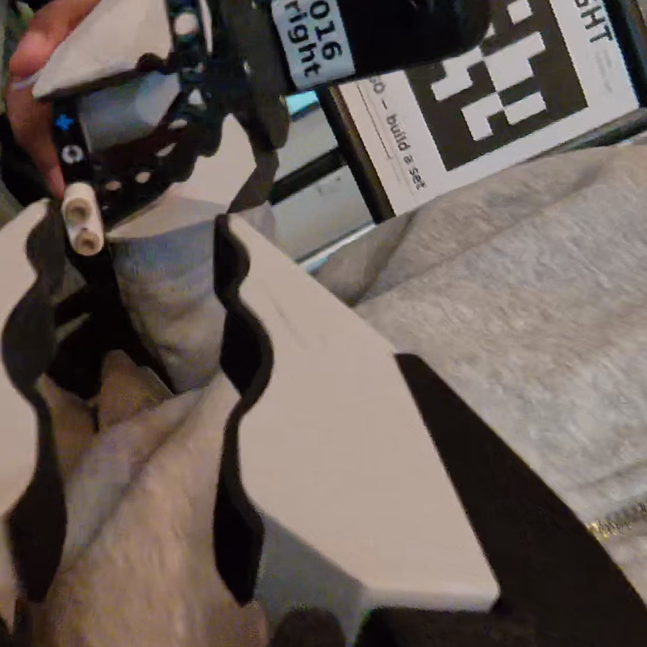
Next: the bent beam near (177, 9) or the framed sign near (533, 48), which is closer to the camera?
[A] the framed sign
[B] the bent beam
B
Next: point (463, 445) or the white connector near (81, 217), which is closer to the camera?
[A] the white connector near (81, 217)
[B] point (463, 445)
B
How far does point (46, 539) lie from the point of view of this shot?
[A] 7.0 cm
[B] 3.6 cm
A
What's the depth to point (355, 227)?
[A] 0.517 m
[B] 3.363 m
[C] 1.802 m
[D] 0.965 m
B
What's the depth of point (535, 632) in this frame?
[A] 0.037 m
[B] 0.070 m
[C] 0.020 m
B
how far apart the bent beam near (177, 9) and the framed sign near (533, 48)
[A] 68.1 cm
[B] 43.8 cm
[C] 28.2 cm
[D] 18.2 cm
A
